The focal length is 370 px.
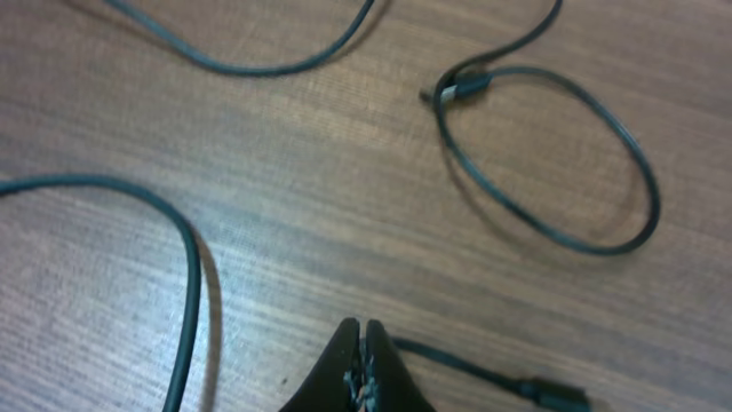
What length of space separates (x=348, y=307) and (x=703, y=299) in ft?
0.47

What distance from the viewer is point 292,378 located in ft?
0.41

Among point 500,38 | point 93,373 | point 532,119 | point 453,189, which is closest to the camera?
point 93,373

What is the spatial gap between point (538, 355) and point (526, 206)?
6.0 centimetres

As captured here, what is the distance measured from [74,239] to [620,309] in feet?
0.69

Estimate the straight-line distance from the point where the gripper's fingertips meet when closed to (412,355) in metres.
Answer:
0.04

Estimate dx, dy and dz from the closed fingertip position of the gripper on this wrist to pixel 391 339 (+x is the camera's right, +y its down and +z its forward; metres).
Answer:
(0.010, 0.013, 0.037)

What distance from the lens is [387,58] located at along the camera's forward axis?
0.624ft

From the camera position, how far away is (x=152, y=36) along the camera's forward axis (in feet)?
0.60

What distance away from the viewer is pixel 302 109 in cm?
17.1

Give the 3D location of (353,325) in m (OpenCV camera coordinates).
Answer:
(-0.003, 0.028, 0.088)

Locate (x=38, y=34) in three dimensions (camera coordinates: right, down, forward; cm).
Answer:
(-15.7, -8.2, 17.6)

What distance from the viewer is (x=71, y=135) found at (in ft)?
0.51

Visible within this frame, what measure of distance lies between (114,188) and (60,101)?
55 millimetres

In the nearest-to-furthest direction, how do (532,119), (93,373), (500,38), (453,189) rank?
1. (93,373)
2. (453,189)
3. (532,119)
4. (500,38)

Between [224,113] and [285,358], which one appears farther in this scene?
[224,113]

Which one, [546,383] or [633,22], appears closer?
[546,383]

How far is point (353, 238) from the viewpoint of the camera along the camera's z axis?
0.15 metres

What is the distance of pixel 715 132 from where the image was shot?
0.621 feet

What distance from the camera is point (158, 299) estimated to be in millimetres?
130

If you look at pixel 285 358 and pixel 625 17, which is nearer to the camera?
pixel 285 358

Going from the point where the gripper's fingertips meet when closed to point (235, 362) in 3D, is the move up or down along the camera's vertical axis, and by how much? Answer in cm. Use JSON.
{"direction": "down", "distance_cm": 1.8}

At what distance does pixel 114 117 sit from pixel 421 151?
135mm

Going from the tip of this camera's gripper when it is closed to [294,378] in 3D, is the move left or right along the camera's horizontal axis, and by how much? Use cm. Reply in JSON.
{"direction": "left", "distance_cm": 2.3}

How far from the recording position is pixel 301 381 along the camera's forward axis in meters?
0.12

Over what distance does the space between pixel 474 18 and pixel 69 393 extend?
24.6cm

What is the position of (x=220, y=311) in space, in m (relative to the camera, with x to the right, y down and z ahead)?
(-0.052, 0.037, 0.130)
